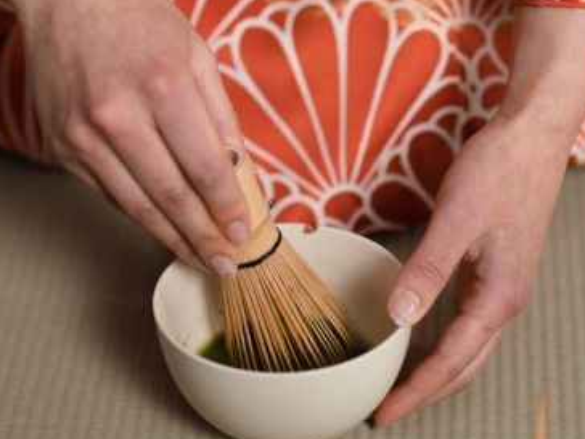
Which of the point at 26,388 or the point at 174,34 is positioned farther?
the point at 26,388

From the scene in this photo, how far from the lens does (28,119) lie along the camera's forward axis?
1260 millimetres

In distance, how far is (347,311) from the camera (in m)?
1.05

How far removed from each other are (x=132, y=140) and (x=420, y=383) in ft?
0.81

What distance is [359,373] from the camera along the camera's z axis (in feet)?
3.11

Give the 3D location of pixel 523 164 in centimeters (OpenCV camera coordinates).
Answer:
(15, -4, 103)

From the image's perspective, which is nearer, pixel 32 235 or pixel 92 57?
pixel 92 57

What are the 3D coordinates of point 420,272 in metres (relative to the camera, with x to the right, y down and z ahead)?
(0.08, 0.03, 0.96)

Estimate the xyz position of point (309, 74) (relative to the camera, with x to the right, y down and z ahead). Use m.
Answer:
(0.01, -0.11, 1.16)

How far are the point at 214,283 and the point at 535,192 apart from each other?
0.73ft

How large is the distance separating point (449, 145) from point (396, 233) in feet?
0.30

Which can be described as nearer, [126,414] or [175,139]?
[175,139]

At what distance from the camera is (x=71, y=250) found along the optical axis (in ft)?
4.06

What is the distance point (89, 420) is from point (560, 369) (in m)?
0.33

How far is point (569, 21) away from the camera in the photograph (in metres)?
1.07

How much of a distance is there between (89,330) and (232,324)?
0.20m

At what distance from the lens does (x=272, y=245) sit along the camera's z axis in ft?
3.15

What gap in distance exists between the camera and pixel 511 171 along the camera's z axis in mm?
1020

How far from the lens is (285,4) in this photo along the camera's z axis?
3.84ft

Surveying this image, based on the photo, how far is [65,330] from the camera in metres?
1.16

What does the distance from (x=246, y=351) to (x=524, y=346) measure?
231mm
